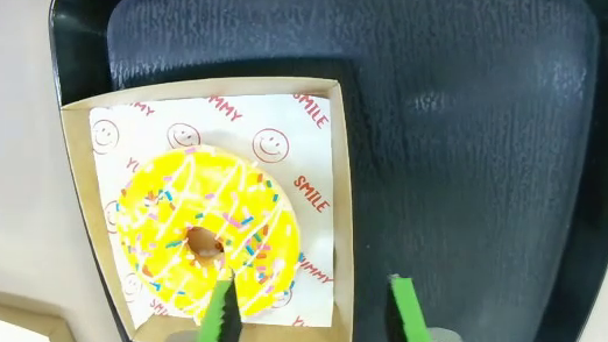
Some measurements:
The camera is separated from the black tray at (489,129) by 19.1 cm.
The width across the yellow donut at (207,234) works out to 8.8 cm.
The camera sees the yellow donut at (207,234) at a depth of 19.0 cm.
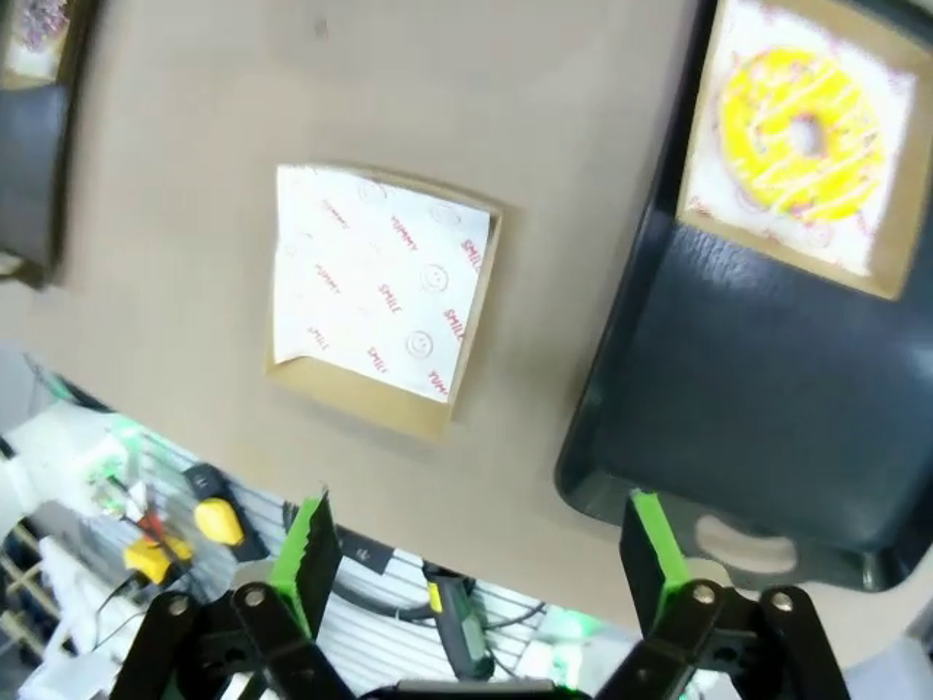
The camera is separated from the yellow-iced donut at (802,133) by 20.4 cm.
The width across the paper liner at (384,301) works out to 12.3 cm.
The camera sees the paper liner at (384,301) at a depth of 33.0 cm.
